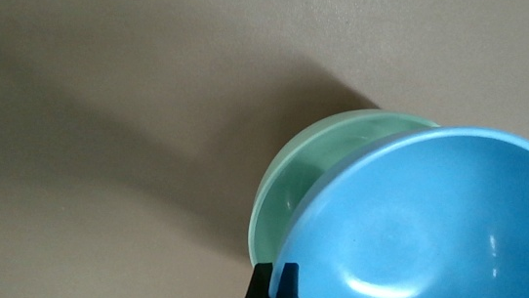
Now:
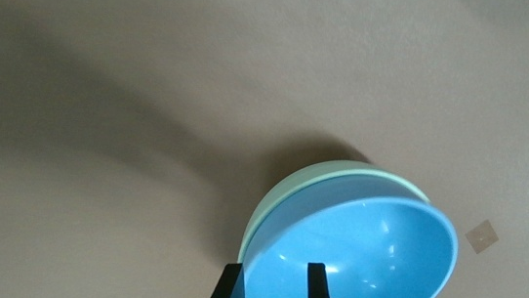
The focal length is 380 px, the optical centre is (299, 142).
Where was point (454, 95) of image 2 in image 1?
[478, 37]
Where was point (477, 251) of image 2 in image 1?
hidden
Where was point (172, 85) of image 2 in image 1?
[166, 39]
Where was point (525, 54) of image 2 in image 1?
out of view
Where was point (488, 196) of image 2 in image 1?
hidden
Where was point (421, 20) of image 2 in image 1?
out of view
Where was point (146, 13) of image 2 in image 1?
out of view
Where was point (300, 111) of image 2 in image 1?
[311, 63]
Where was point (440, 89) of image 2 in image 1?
[463, 31]
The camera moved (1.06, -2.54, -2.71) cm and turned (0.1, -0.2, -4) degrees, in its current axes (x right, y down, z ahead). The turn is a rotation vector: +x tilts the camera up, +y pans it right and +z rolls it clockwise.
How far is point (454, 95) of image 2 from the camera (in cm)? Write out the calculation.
Same point in image 1: (478, 37)
Lens distortion: small
Corrected for the turn = (478, 37) rotated by (-0.1, 0.2, 4) degrees = (486, 50)
Parallax in y = 50 - 95 = -45 px
Pixels from centre = 50 - 142 = -92 px
Depth = (focal length * move down - pixels from centre * move ahead) / parallax = (380 * (-2.54) - (-92) * (-2.71)) / (-45) = (-965.2 - 249.32) / (-45) = -1214.52 / (-45) = 27.0 cm
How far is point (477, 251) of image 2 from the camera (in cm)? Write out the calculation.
Same point in image 1: hidden, so can't triangulate
Depth ~ 33.7 cm
